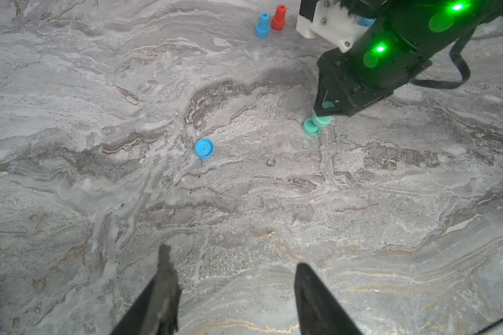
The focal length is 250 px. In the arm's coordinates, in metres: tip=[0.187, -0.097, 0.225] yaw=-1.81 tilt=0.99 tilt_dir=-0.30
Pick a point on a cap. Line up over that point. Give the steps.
Cap: at (312, 129)
Spot straight below the gripper: (219, 286)
Offset right in the picture ≈ 0.135 m
Offset up in the picture ≈ 0.197 m
Picture right, in the arm's axes = (cos(yaw), sin(yaw)) = (cos(-1.81), sin(-1.81)) = (-0.237, -0.972)
Picture up, in the arm's axes = (-sin(yaw), cos(yaw)) = (0.972, -0.237)
Move = offset right × picture right + offset up × picture up = 0.135 × (-0.237, -0.972) + 0.197 × (0.972, -0.237) = (0.159, -0.178) m
Goal = tip + move = (0.187, -0.097) + (0.159, -0.178) = (0.346, -0.275) m
Distance to move = √(0.159² + (-0.178)²) = 0.239 m
Lined up before the move (within 0.02 m)? 0.239 ≥ 0.02, so no
